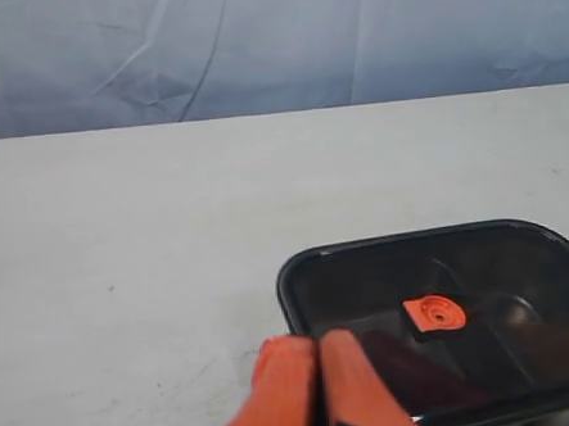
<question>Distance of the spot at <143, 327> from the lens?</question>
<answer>Roughly 45.0 cm</answer>
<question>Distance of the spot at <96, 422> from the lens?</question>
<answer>Roughly 38.8 cm</answer>
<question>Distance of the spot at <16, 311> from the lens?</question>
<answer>Roughly 45.5 cm</answer>
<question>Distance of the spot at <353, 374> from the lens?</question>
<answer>Roughly 9.8 cm</answer>
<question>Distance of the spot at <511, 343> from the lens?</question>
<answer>Roughly 39.9 cm</answer>
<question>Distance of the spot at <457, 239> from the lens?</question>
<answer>Roughly 45.7 cm</answer>
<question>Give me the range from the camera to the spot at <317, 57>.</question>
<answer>Roughly 76.5 cm</answer>
